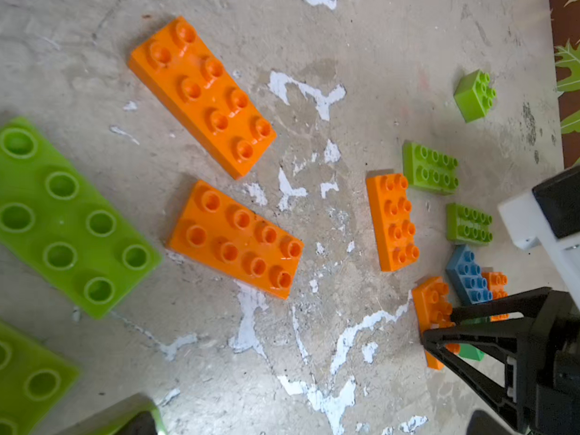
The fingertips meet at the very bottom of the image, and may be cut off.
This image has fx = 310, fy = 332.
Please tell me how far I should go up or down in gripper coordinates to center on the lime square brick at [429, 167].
up 2.9 cm
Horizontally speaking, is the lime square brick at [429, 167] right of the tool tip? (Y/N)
Y
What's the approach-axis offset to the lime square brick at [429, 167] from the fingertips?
20.0 cm
